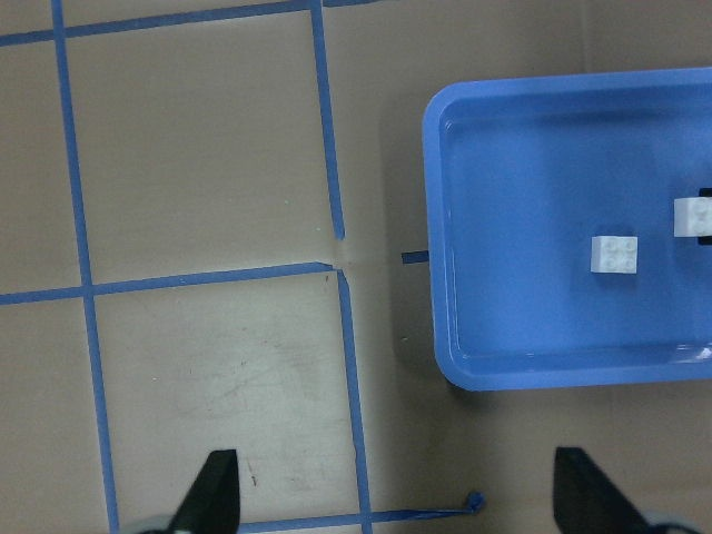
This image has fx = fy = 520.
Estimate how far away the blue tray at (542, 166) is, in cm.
44.7
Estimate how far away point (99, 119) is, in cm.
48.0
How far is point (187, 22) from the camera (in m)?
0.475
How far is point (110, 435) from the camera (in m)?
0.490
